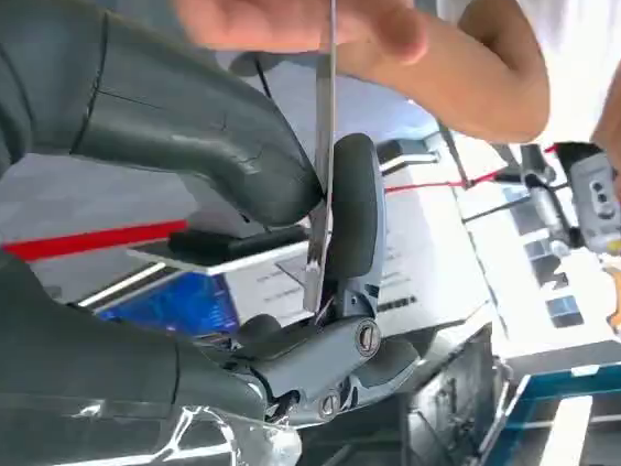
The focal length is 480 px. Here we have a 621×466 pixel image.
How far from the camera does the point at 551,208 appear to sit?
1.85m

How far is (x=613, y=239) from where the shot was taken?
5.239ft

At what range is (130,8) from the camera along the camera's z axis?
1.26 m

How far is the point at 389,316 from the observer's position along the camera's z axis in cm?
562.6

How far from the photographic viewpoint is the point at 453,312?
523.7cm

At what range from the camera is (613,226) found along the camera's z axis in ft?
5.20

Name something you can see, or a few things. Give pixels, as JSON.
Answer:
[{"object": "thin white card", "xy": [323, 137]}]

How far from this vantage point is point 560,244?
1.86m
